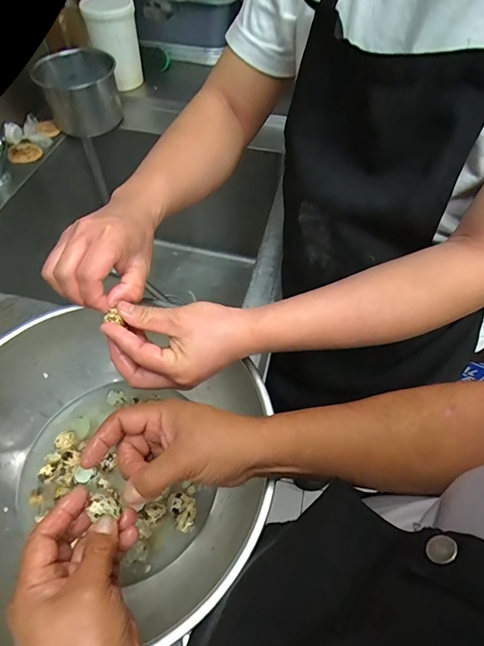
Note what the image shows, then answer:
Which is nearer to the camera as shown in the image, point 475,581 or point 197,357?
point 475,581

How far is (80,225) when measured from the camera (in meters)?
0.376

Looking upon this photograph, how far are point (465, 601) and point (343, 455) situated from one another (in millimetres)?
164

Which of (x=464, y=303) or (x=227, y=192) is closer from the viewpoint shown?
(x=464, y=303)

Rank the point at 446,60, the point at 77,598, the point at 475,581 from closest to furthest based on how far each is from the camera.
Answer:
the point at 475,581 < the point at 77,598 < the point at 446,60

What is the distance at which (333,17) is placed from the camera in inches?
14.64

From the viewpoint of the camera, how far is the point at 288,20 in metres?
0.444

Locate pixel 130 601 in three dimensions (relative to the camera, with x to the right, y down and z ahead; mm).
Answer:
(-109, 272, 386)

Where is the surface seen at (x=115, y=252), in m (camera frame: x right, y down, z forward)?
(-0.119, -0.066, 0.370)

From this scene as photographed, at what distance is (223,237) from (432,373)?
70.6 cm

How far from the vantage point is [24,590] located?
0.263m

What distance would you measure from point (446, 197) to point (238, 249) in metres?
0.809

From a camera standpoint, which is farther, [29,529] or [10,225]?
[10,225]

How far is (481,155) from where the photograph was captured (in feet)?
1.172

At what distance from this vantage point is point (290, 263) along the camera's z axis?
0.581 m

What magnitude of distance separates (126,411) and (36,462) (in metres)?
0.228

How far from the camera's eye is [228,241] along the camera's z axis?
1.146m

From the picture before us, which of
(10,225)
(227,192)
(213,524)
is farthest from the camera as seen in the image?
(227,192)

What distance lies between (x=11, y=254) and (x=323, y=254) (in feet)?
2.403

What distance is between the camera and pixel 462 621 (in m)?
0.168

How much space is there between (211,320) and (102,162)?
782 millimetres

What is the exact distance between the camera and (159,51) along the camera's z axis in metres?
0.976

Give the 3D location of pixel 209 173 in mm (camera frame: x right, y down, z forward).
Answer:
(-42, -194, 512)
